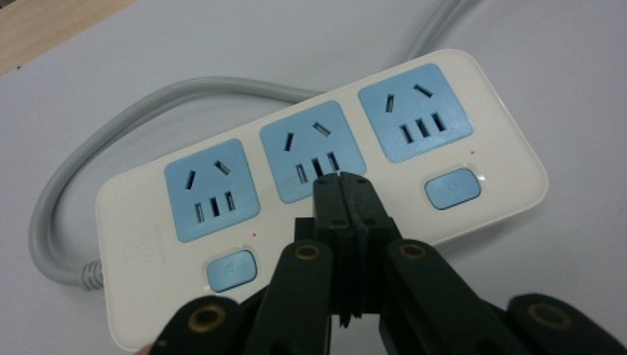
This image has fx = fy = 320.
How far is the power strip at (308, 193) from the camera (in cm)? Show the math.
True span ≈ 16.6 cm
Endpoints: (104, 269), (512, 119)
Span in pixels = √((512 − 104)² + (269 − 119)²) = 435 px
Distance from the camera = focal length × true span ÷ span in pixels = 320 × 16.6 ÷ 435 = 12.2 cm
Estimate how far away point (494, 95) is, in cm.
12.3
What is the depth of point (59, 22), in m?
0.236
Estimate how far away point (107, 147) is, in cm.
17.5
